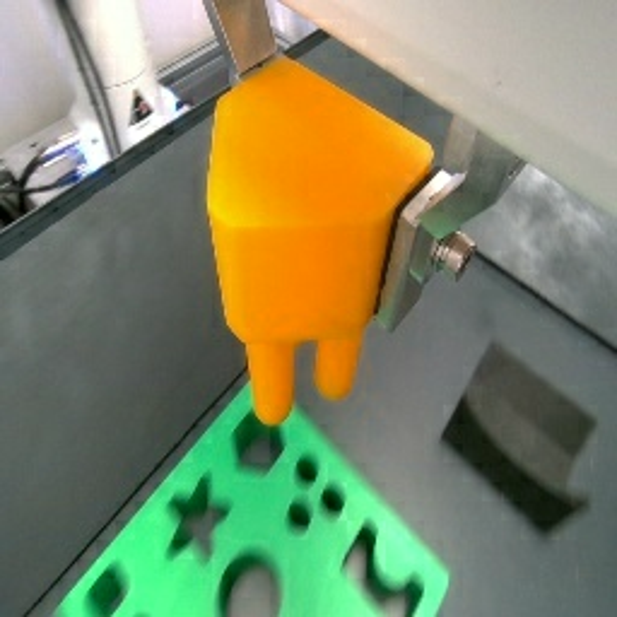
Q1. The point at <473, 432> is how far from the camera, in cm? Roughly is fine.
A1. 38

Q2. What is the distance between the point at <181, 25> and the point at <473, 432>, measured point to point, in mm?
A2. 903

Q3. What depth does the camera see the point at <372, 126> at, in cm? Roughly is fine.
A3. 12

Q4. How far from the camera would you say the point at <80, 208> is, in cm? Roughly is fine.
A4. 36

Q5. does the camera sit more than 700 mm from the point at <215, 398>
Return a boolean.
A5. False

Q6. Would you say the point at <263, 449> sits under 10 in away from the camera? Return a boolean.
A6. False

